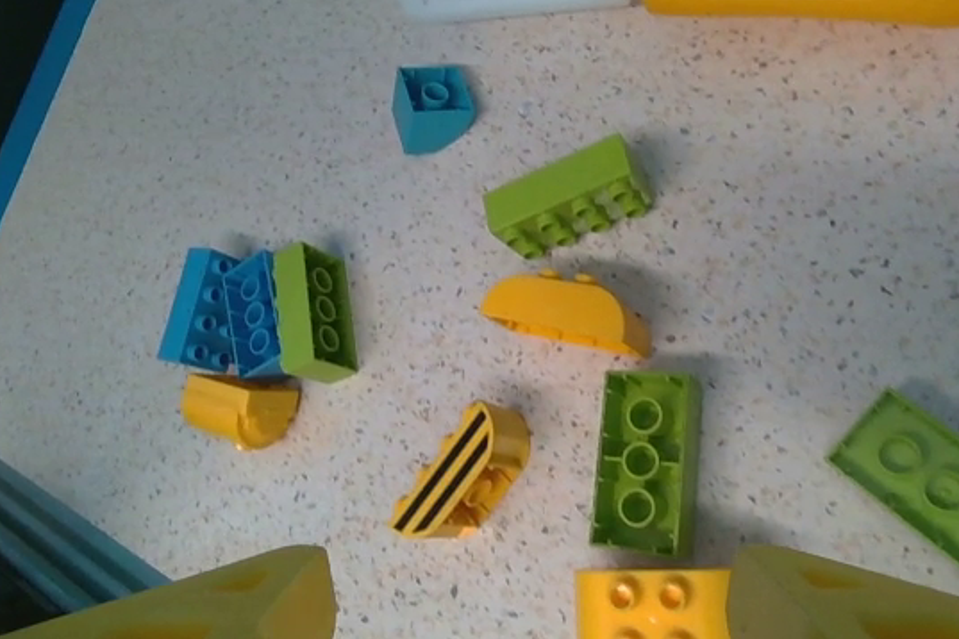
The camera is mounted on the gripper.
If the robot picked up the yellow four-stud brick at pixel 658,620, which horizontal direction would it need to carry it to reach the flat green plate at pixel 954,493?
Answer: right
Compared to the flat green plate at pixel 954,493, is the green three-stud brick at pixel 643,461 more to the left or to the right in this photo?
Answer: left
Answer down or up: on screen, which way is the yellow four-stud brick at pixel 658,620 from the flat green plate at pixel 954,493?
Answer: down
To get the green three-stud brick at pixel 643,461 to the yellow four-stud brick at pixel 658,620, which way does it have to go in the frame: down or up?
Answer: down
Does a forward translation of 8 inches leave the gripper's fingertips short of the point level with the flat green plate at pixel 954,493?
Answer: no
